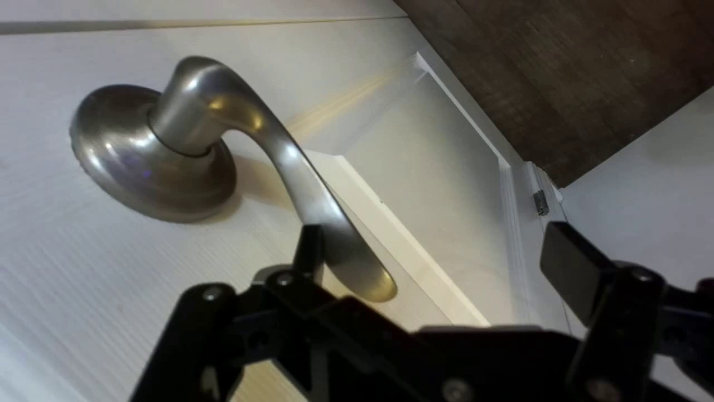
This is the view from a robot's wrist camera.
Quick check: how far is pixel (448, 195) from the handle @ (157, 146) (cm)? 34.3 cm
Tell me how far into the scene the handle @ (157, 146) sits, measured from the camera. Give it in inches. 6.3 in
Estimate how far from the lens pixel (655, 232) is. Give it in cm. 70.5 cm
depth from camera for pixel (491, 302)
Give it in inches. 14.5 in
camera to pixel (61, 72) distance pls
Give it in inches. 6.5 in
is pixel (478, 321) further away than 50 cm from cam nope
